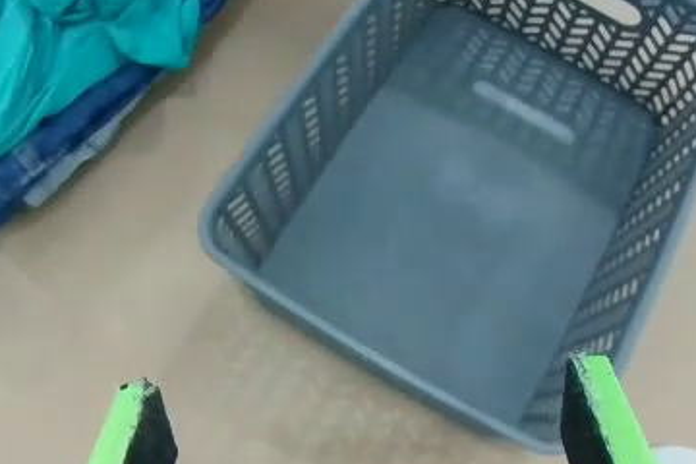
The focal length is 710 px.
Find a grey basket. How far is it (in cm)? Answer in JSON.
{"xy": [461, 205], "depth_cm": 48.9}
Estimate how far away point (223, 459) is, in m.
0.421
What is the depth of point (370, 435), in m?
0.434
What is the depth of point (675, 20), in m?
0.442
